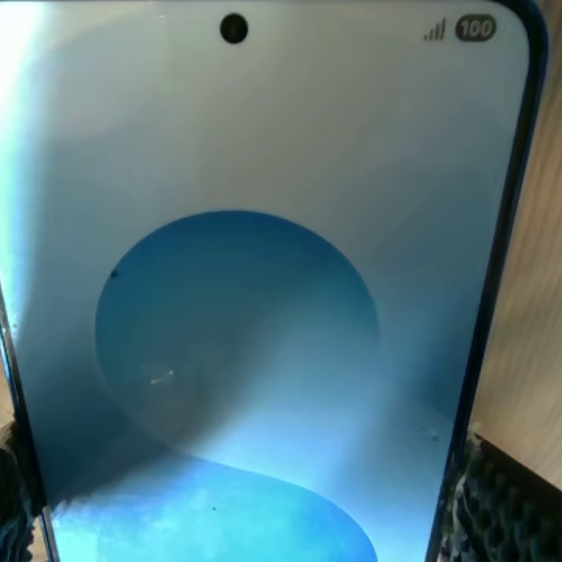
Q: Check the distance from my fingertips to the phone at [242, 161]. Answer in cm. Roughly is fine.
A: 6 cm
